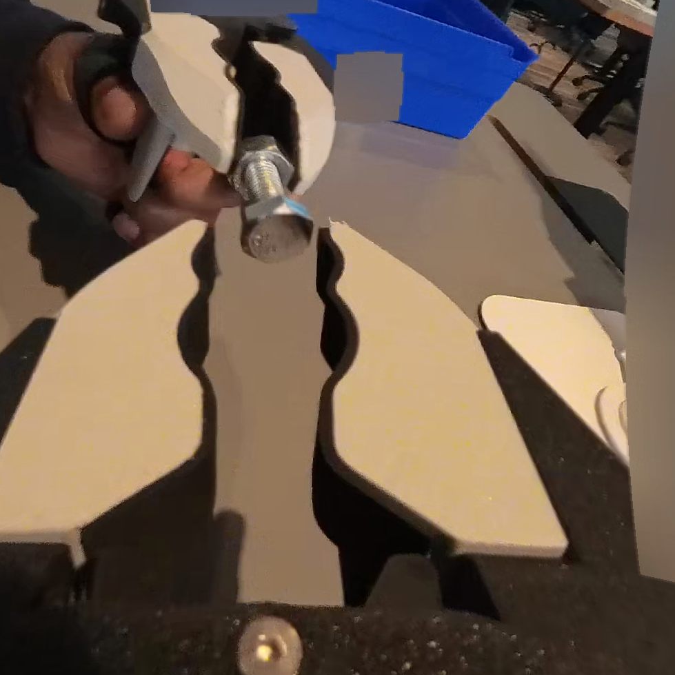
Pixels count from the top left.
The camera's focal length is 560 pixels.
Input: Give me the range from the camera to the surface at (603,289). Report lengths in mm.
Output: 487 mm.
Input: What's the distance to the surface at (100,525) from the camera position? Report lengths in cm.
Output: I'd say 6.4 cm.
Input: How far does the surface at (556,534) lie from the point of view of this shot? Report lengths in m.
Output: Estimated at 0.073 m.
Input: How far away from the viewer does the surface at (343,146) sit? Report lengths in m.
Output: Approximately 0.461 m.
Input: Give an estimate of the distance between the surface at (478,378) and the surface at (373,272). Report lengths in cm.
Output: Approximately 3.1 cm.
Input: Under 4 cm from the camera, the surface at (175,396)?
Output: No.
